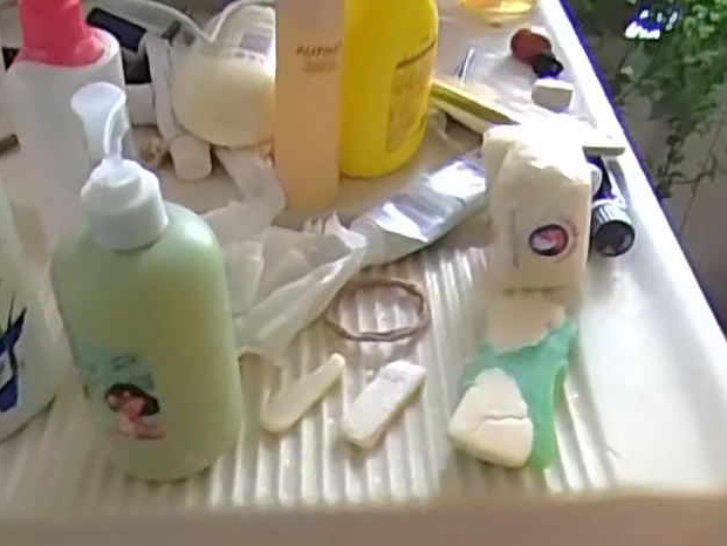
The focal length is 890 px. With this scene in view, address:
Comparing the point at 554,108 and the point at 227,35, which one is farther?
the point at 554,108

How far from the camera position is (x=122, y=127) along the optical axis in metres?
0.332

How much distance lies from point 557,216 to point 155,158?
0.865ft

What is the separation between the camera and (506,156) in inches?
20.19

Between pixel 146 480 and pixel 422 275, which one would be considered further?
pixel 422 275

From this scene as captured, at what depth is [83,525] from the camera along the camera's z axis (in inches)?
16.51

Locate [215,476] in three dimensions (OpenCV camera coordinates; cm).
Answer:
(-6.9, 9.5, 41.9)

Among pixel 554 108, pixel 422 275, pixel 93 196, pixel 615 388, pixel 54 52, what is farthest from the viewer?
pixel 554 108

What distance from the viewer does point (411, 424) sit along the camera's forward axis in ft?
1.478

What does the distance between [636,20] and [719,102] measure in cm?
16.4

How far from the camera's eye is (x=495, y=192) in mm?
519

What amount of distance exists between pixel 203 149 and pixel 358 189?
0.108m

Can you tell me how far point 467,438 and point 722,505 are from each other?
0.409 ft

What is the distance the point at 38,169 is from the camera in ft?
1.441

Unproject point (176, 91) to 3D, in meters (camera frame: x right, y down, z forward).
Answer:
(-0.123, -0.119, 0.587)

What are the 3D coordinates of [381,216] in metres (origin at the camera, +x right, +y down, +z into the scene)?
(0.011, -0.034, 0.537)

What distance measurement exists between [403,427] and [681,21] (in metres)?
0.960

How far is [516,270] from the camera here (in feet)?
1.716

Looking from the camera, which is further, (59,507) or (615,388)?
(615,388)

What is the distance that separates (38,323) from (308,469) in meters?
0.147

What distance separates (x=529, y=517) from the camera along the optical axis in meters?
0.427

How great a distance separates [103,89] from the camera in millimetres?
324

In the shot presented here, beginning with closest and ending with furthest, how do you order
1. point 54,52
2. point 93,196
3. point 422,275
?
point 93,196
point 54,52
point 422,275
